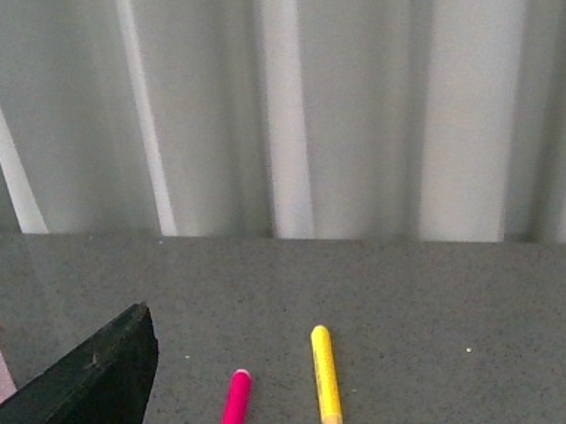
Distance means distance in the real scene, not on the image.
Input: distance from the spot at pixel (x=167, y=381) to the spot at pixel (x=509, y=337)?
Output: around 29.1 centimetres
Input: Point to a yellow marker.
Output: (x=327, y=392)
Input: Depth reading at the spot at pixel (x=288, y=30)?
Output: around 52.9 centimetres
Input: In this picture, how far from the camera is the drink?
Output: No drink in view, so I can't say.
